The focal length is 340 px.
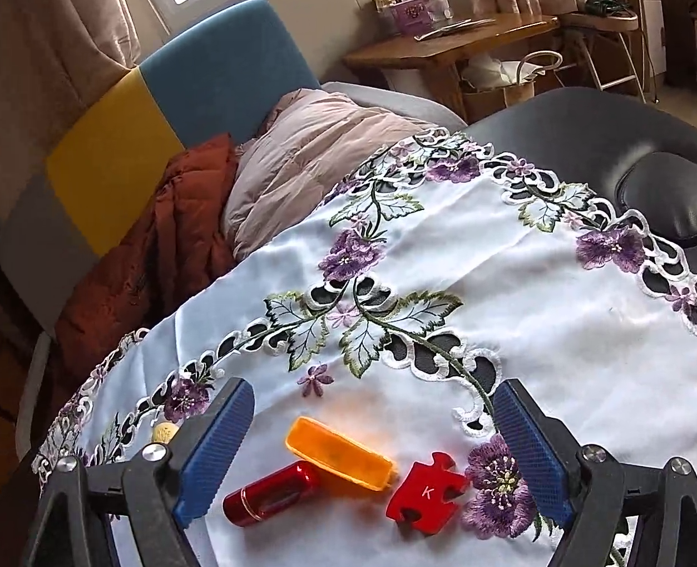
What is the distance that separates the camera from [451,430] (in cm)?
18.1

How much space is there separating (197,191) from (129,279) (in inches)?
8.37

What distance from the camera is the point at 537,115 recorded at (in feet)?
1.152

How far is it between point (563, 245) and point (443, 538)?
21.8 centimetres

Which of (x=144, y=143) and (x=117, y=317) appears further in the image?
(x=144, y=143)

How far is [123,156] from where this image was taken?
0.677 meters

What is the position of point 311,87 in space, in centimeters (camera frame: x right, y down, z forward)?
(-10.2, -49.6, 76.7)

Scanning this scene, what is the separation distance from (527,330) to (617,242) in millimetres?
109

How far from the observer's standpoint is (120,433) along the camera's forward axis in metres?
0.289

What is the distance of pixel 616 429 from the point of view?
13.3 cm

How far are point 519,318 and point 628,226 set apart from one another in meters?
0.127

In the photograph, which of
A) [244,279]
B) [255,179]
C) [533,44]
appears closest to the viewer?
[244,279]

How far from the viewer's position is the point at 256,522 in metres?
0.186

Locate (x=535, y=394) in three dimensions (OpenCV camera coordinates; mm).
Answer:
(108, 65, 170)

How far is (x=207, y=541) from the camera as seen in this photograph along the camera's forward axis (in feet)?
0.602

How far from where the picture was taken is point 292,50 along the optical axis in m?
0.711

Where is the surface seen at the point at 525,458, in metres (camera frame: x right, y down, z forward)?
(0.050, 0.050, 0.079)

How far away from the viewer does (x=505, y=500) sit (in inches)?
5.48

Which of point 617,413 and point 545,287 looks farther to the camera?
point 545,287

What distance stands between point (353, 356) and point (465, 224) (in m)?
0.147

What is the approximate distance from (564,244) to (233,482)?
308mm

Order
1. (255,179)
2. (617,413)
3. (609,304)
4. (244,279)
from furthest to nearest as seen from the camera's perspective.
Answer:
(255,179) → (244,279) → (609,304) → (617,413)

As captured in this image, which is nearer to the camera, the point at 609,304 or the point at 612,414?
the point at 612,414
